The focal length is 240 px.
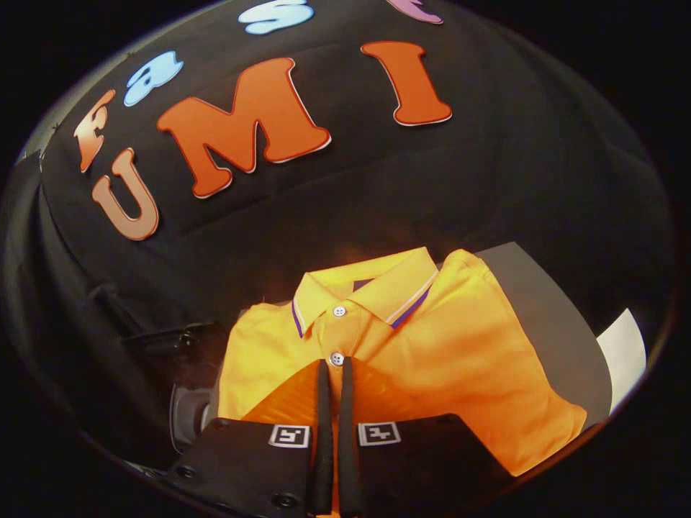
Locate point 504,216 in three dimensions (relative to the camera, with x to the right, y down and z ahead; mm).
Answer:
(507, -161, 619)

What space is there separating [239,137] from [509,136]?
721mm

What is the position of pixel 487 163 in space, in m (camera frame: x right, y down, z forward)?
(0.395, -0.306, 0.516)

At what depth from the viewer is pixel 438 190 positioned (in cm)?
56.9

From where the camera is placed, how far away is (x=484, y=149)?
19.34 inches

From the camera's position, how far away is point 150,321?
0.725 meters

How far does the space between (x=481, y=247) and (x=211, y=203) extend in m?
0.827

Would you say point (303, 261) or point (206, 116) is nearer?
point (206, 116)

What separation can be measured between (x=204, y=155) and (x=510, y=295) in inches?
26.93

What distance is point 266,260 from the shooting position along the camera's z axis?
2.180 ft

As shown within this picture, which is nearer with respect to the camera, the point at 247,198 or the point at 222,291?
the point at 247,198

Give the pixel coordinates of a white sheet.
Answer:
(624, 352)

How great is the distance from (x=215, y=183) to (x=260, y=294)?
0.431 m

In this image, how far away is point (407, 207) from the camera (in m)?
0.597

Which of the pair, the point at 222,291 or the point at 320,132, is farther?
the point at 222,291

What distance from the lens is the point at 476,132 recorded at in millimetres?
463

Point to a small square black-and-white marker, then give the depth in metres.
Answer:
(289,436), 0.057 metres

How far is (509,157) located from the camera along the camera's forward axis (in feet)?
1.627

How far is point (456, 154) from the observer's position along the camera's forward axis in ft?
1.658
